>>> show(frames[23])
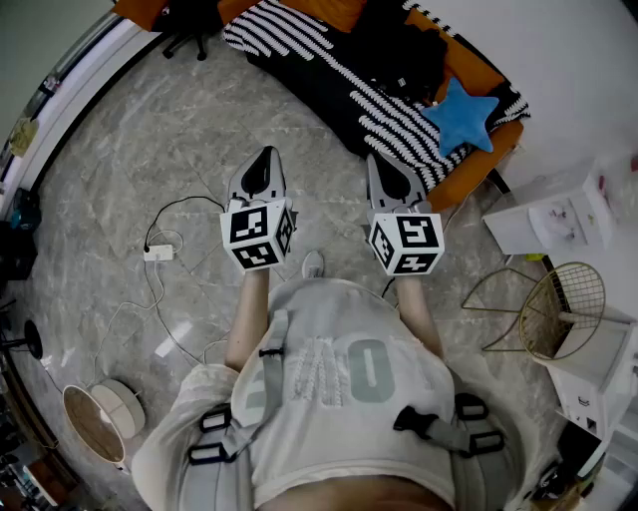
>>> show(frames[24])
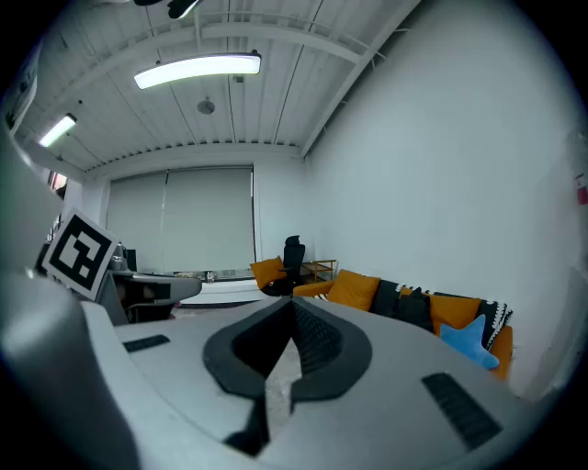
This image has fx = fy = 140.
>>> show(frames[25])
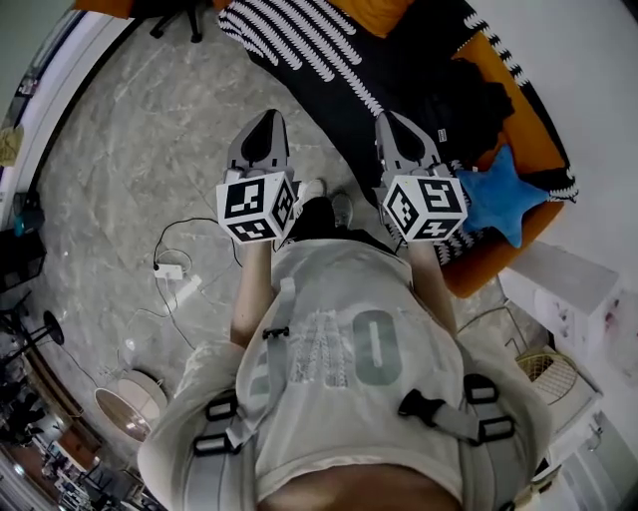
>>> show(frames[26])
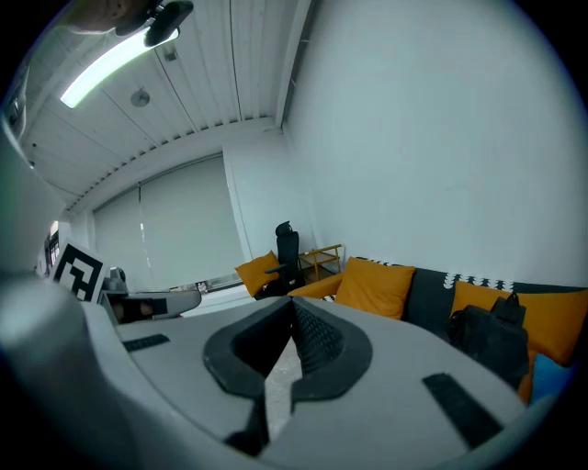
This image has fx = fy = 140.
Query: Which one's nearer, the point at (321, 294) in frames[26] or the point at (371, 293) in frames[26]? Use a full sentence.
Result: Of the point at (321, 294) in frames[26] and the point at (371, 293) in frames[26], the one in front from the camera's view is the point at (371, 293) in frames[26].
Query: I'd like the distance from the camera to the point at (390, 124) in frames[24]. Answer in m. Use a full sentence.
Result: The photo places the point at (390, 124) in frames[24] at a depth of 0.86m.
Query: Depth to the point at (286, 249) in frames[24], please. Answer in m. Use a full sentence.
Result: From the lens, the point at (286, 249) in frames[24] is about 2.28m away.
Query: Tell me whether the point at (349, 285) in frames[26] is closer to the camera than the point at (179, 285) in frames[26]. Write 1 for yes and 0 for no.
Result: 1
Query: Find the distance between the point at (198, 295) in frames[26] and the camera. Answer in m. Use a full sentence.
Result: In camera coordinates, the point at (198, 295) in frames[26] has a depth of 0.15m.
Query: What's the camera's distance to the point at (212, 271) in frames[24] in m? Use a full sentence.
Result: Judging by eye, the point at (212, 271) in frames[24] is 2.15m from the camera.
